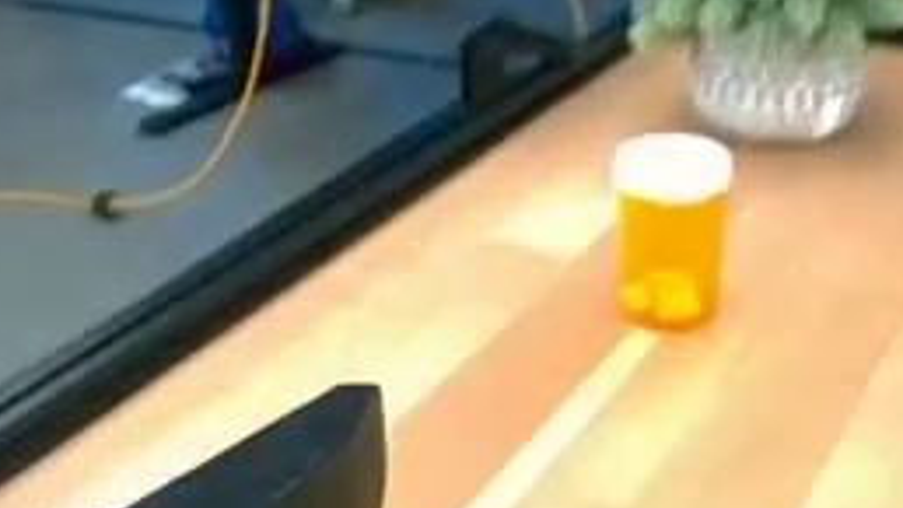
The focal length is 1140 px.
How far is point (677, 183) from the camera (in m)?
0.416
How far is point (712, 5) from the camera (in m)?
0.541
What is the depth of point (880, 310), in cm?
44.6
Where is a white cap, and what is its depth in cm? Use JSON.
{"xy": [666, 166], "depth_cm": 42.3}
